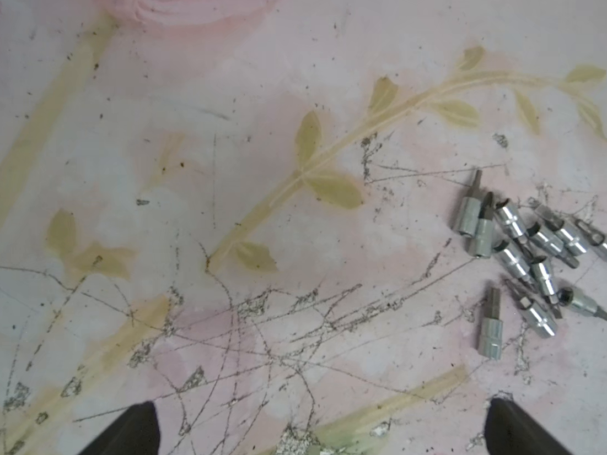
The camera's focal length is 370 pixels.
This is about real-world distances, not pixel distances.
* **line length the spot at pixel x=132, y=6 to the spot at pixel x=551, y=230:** 23.3 centimetres
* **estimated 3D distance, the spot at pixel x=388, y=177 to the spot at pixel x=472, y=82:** 7.0 centimetres
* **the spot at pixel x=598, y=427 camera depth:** 20.0 centimetres
